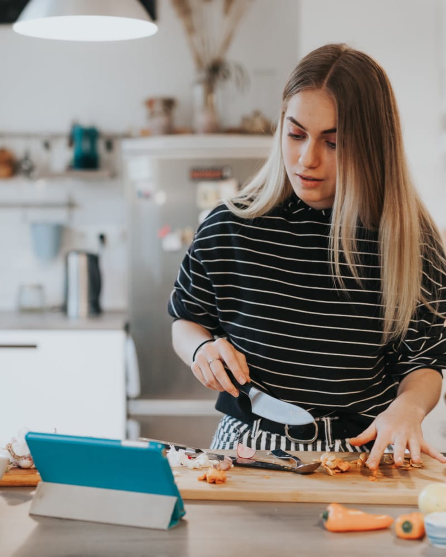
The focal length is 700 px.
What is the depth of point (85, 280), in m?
3.279
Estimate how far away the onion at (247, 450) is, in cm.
112.0
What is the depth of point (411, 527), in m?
0.854
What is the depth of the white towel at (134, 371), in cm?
306.6
